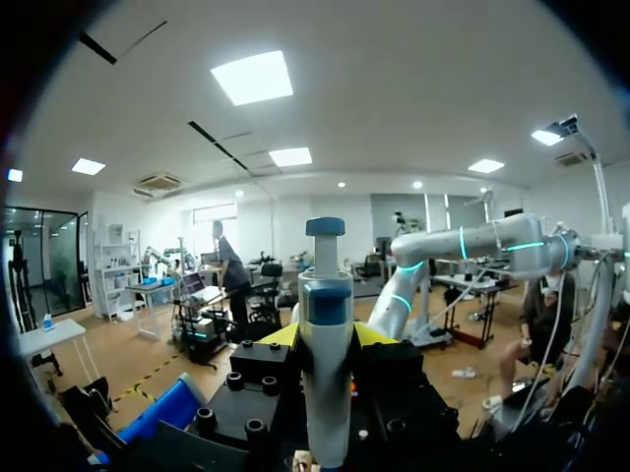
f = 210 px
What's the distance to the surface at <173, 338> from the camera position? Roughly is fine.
About 218 cm.
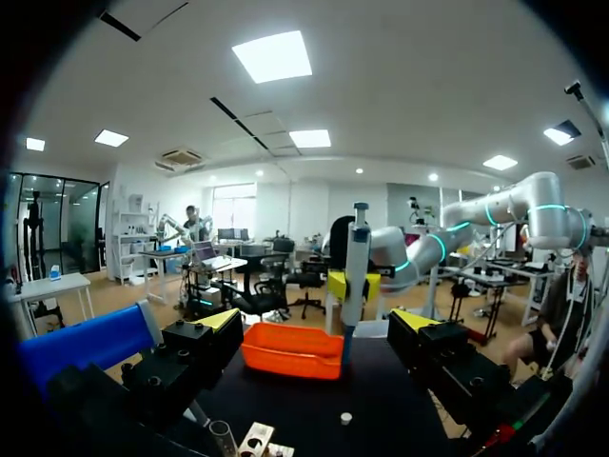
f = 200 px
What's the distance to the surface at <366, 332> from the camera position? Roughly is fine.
About 173 cm.
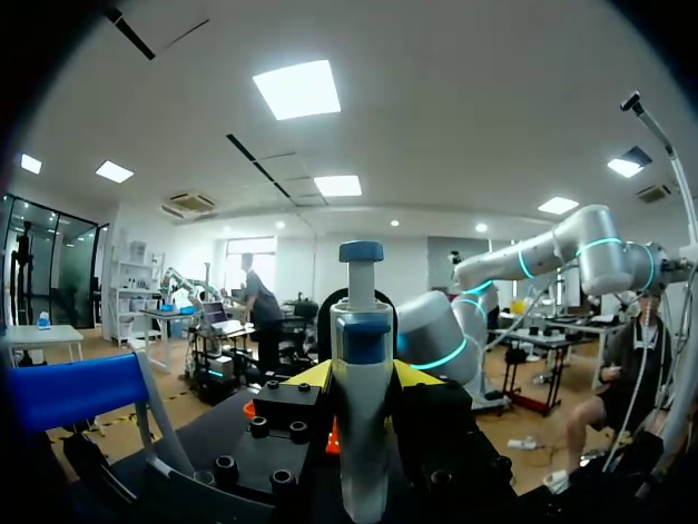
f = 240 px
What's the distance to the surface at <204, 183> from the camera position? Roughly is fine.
About 284 cm.
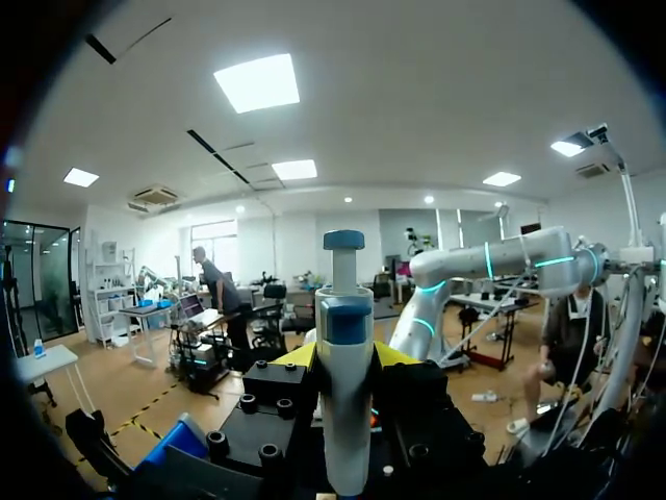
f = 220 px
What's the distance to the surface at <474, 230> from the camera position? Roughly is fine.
About 540 cm.
